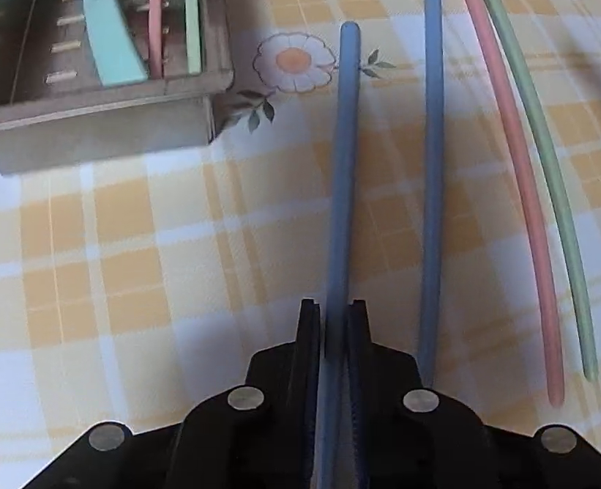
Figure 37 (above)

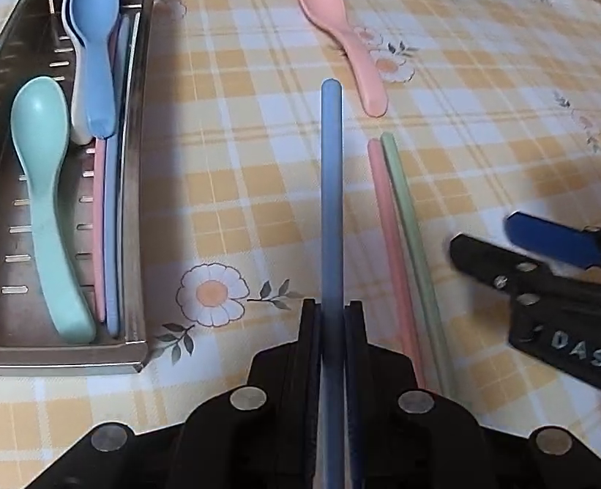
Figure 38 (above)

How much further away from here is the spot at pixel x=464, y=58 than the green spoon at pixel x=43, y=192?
The additional distance from the camera to the spot at pixel x=464, y=58, beyond the green spoon at pixel x=43, y=192, is 14.5 cm.
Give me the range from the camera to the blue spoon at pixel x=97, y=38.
The distance between the camera and the blue spoon at pixel x=97, y=38 comes out to 23.5 cm.
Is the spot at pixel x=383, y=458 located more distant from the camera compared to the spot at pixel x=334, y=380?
nope
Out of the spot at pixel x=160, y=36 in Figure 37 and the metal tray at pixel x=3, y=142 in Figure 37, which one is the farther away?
Checking the spot at pixel x=160, y=36 in Figure 37 against the metal tray at pixel x=3, y=142 in Figure 37, the farther from the camera turns out to be the spot at pixel x=160, y=36 in Figure 37.
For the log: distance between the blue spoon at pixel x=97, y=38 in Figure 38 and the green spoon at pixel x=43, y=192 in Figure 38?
The distance from the blue spoon at pixel x=97, y=38 in Figure 38 to the green spoon at pixel x=43, y=192 in Figure 38 is 11.5 cm.
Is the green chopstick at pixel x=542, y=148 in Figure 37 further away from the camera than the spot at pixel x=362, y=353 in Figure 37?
yep
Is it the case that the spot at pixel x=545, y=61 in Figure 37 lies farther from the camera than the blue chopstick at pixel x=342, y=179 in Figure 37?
yep
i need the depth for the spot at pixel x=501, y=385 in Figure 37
Measured from the camera, the spot at pixel x=501, y=385 in Figure 37 is 13.2 cm away.
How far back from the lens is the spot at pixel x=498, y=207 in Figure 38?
The camera is separated from the spot at pixel x=498, y=207 in Figure 38 by 24.5 cm.
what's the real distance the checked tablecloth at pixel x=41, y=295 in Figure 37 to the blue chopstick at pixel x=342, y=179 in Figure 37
The blue chopstick at pixel x=342, y=179 in Figure 37 lies at a distance from the checked tablecloth at pixel x=41, y=295 in Figure 37 of about 10.6 cm.
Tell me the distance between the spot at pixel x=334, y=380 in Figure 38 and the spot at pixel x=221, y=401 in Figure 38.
The direct distance between the spot at pixel x=334, y=380 in Figure 38 and the spot at pixel x=221, y=401 in Figure 38 works out to 4.5 cm.
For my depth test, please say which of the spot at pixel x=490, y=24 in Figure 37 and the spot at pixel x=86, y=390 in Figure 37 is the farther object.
Out of the spot at pixel x=490, y=24 in Figure 37 and the spot at pixel x=86, y=390 in Figure 37, the one further from the camera is the spot at pixel x=490, y=24 in Figure 37.
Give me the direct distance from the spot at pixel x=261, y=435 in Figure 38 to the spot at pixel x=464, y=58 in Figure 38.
The distance separating the spot at pixel x=261, y=435 in Figure 38 and the spot at pixel x=464, y=58 in Figure 38 is roughly 33.9 cm.
